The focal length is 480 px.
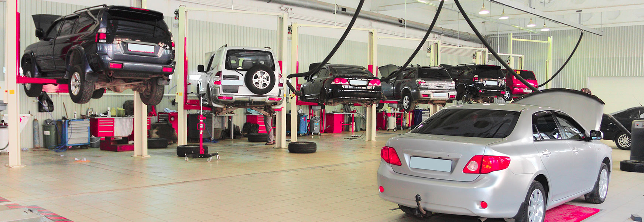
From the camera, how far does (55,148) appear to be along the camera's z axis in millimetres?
11430

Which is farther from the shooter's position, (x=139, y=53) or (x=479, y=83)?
(x=479, y=83)

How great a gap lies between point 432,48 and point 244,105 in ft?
29.6

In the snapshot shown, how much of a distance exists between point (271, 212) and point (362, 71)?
802 cm

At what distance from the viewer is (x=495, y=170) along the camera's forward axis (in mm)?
3840

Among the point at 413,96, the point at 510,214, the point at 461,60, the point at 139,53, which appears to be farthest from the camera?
the point at 461,60

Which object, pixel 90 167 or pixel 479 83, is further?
pixel 479 83

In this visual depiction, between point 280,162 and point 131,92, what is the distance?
6.13 metres

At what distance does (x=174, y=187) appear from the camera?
659 centimetres

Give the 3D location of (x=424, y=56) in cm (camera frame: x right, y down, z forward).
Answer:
(537, -287, 2489)

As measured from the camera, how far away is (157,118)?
548 inches

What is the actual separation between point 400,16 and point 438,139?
19158 mm

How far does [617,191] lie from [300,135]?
11.2 m

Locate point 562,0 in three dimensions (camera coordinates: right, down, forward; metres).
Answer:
(9.02, -4.13, 17.83)

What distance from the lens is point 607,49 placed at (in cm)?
2477

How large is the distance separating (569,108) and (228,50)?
655 centimetres

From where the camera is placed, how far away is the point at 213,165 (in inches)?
350

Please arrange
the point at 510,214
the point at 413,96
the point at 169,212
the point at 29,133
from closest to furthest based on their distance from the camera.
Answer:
the point at 510,214 < the point at 169,212 < the point at 29,133 < the point at 413,96

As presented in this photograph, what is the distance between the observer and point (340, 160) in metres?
9.95

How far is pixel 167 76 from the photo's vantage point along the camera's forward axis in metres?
8.13

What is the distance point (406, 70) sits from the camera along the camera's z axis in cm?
1484

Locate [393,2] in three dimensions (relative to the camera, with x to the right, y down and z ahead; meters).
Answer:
(2.88, -4.40, 19.33)

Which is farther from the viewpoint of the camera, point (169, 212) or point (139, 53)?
point (139, 53)
